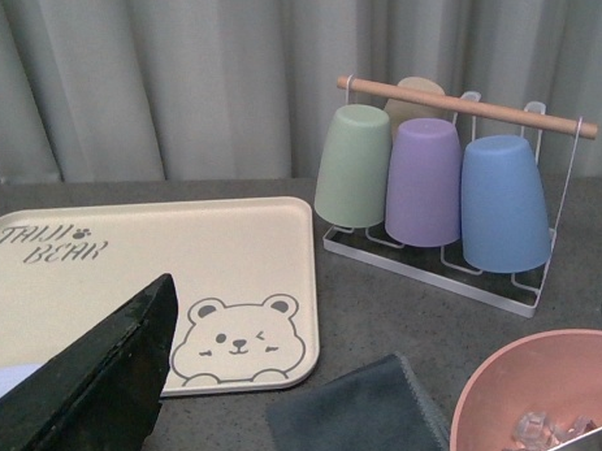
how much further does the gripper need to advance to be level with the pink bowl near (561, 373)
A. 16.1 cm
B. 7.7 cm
A.

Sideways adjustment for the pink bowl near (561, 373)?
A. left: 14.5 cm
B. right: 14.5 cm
B.

